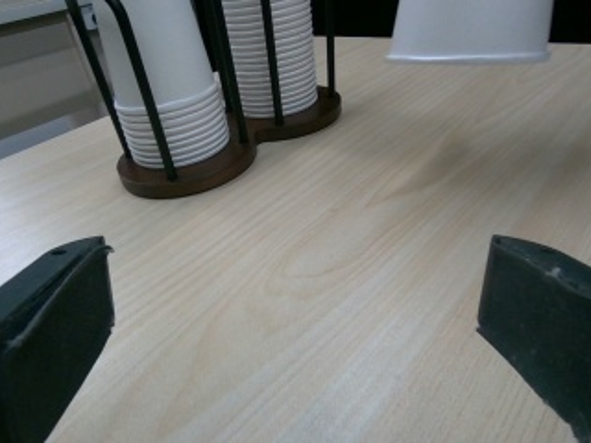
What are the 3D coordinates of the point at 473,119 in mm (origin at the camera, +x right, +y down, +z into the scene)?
(134, -78, 314)

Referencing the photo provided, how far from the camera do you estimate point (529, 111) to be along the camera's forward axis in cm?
31.6

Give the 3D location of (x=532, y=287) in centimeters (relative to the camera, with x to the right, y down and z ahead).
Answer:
(4.5, 1.3, 8.0)

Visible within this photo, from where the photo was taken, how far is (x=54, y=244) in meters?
0.234

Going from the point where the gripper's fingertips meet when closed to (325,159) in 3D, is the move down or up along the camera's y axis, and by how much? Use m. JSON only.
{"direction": "up", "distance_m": 0.051}

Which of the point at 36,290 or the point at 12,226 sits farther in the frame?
the point at 12,226

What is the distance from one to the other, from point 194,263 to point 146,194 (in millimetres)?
84

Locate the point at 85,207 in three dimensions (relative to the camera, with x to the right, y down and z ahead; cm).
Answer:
(-14.6, -1.0, 26.7)

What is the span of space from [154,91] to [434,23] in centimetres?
16.2

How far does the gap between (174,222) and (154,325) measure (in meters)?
0.081

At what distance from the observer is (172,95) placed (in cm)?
24.8

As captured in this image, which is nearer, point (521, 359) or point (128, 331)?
point (521, 359)

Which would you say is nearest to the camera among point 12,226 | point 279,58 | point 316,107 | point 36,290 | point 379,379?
point 36,290

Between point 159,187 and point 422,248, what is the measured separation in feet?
0.541

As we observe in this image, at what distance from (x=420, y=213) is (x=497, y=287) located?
13.9 centimetres

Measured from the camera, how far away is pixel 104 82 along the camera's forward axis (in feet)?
0.877

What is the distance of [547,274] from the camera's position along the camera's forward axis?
0.077 metres

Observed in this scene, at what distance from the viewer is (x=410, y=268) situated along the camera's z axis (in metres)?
0.190

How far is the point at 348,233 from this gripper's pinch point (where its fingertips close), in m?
0.105

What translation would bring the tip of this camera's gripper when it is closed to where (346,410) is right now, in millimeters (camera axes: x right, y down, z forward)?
(16, 57, 23)

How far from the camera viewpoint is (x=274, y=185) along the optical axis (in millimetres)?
263

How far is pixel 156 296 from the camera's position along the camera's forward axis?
0.621 feet

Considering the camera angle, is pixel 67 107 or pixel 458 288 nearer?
pixel 458 288

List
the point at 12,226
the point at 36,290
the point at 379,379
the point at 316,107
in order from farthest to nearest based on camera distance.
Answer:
1. the point at 316,107
2. the point at 12,226
3. the point at 379,379
4. the point at 36,290

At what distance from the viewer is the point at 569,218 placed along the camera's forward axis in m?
0.210

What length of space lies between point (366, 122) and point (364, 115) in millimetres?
15

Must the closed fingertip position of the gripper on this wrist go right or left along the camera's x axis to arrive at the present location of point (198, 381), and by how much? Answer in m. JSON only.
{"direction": "left", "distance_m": 0.038}
